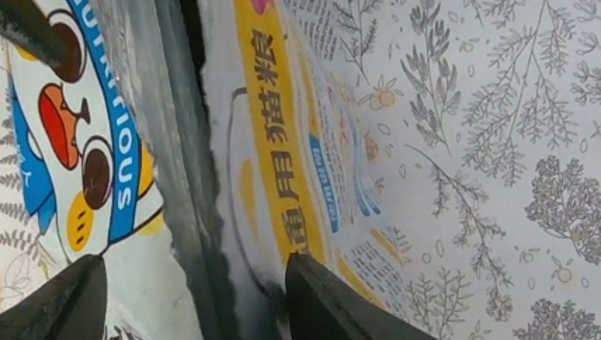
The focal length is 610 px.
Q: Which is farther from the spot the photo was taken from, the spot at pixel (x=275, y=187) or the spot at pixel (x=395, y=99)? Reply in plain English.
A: The spot at pixel (x=395, y=99) lies farther out.
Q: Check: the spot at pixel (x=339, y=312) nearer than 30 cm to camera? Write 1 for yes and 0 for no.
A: 1
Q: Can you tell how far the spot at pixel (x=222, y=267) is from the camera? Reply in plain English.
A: That's 13.0 cm.
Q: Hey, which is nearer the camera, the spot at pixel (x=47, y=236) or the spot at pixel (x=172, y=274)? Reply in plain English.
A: Looks like the spot at pixel (x=172, y=274).
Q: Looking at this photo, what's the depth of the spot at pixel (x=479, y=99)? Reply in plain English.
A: About 43.9 cm.
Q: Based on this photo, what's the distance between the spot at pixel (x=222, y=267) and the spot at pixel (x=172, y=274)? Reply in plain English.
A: Straight line: 4.9 cm.
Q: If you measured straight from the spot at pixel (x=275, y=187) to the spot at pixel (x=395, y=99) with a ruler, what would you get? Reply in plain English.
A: The distance is about 28.1 cm.
